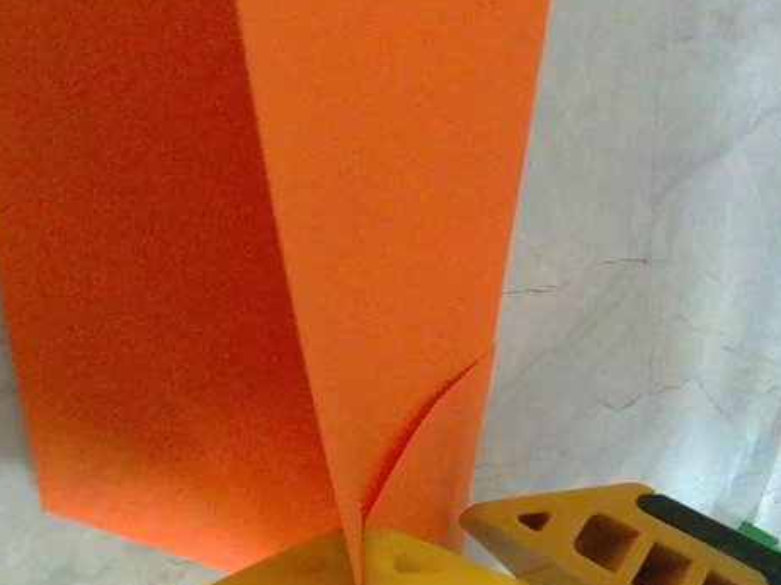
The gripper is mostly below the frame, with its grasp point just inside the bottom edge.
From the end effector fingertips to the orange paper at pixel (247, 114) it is 63 mm.
